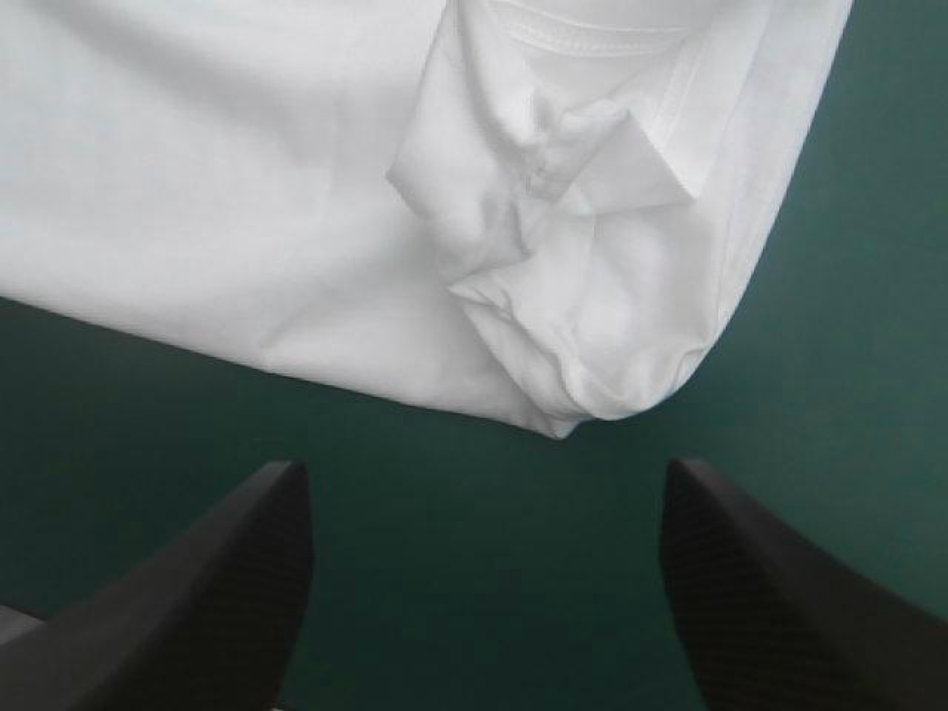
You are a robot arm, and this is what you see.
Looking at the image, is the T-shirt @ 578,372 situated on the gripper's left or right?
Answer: Right.
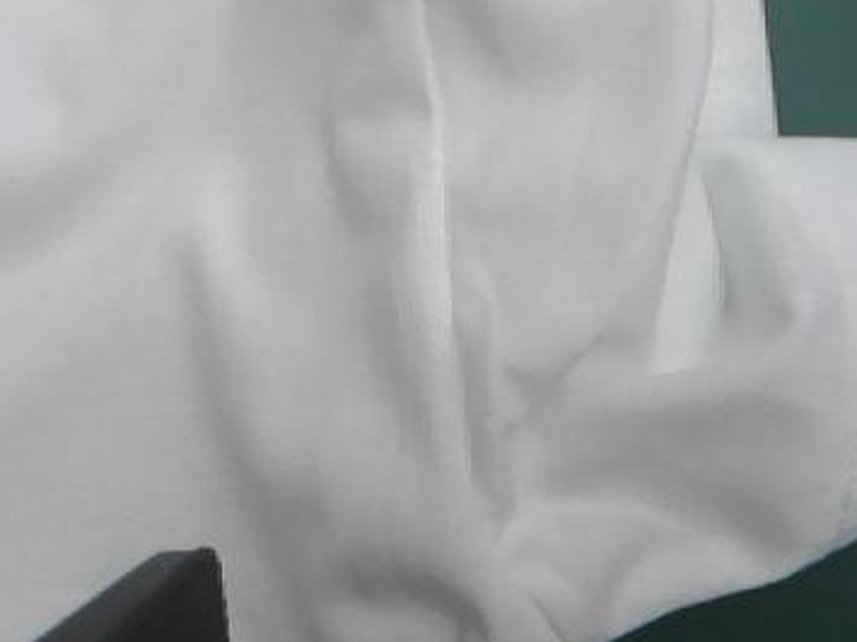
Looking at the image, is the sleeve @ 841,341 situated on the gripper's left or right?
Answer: Right.
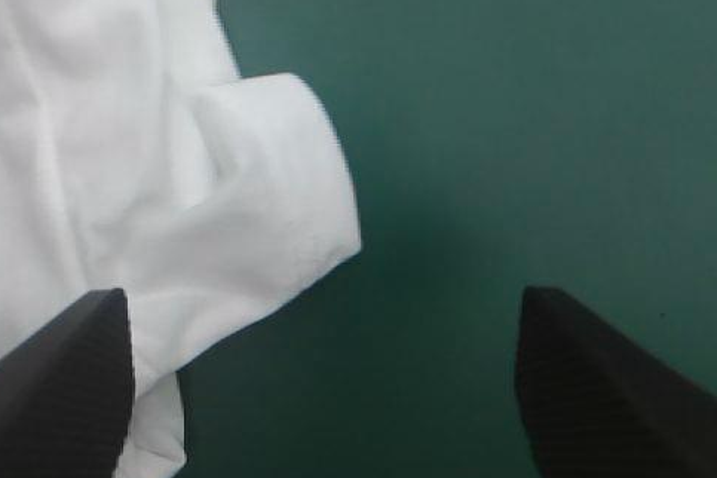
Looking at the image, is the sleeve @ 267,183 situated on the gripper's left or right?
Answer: Left.
